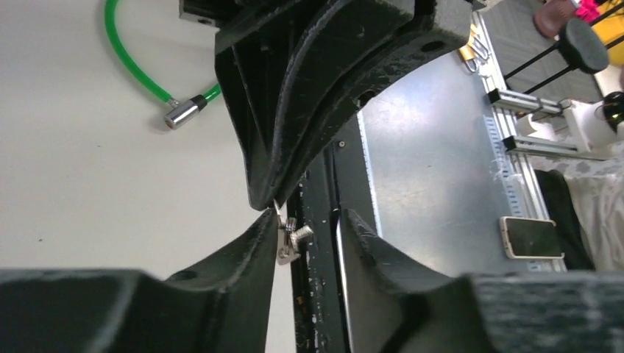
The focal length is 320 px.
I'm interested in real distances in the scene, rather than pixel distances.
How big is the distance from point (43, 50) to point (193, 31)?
0.593ft

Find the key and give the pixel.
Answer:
[287, 246]

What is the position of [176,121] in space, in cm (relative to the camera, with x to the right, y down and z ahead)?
(-16.9, -6.8, 38.8)

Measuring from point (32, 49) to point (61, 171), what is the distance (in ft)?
0.501

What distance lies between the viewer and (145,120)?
0.390 m

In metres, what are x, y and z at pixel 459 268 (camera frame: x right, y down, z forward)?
(0.244, 0.154, 0.528)

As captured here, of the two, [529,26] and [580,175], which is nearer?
[580,175]

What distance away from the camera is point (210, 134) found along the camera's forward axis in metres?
0.422

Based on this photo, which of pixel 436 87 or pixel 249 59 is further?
pixel 436 87

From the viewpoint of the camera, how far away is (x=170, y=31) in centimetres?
44.3

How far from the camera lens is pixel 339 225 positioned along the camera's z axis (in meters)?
0.456

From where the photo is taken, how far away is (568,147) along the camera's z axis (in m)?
0.776

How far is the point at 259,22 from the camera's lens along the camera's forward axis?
0.362 feet

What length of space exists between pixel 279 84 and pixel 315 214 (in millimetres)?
331

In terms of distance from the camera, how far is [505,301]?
0.105 ft

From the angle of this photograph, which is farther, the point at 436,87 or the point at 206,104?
the point at 436,87

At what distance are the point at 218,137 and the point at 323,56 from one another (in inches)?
13.79

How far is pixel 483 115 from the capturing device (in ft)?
2.301
